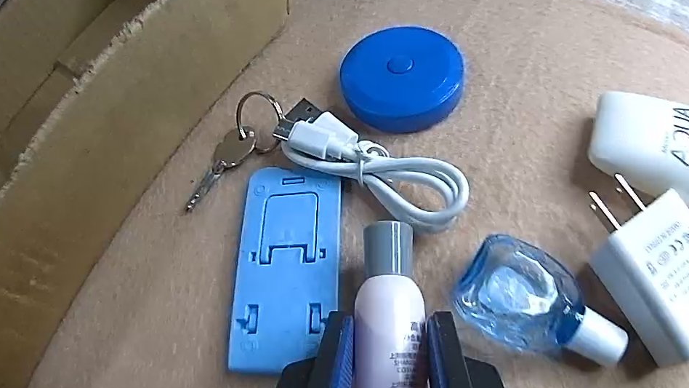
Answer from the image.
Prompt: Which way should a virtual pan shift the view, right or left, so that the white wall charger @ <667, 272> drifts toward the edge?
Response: left

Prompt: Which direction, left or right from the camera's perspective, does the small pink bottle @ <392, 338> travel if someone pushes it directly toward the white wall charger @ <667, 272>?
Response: right

